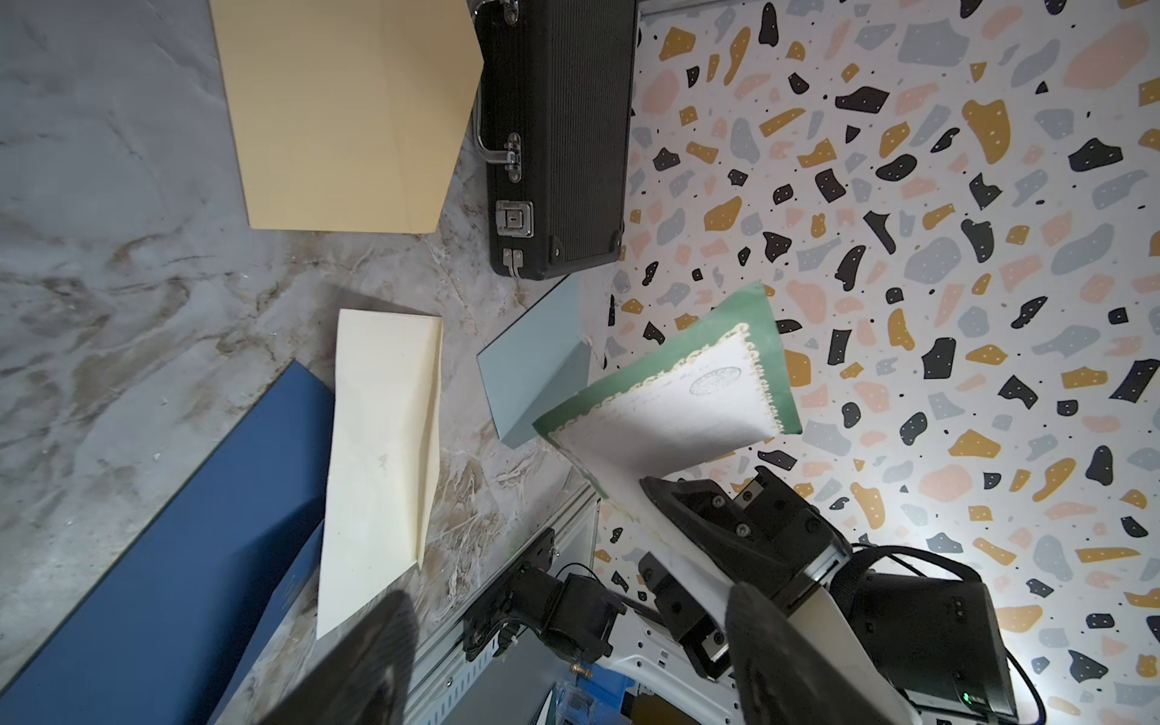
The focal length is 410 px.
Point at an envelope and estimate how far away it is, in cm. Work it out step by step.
Location: (384, 441)
Edge pixels: (374, 596), (394, 313)
Apparent size = sqrt((394 - 374)^2 + (596 - 313)^2) = 284 px
Real size ≈ 22.0 cm
Distance = focal length * real size / apparent size = 410 * 22.0 / 284 = 31.8 cm
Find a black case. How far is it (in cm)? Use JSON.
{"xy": [557, 61], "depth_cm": 32.8}
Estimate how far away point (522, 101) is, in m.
0.33
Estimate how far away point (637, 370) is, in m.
0.15
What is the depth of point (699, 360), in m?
0.15
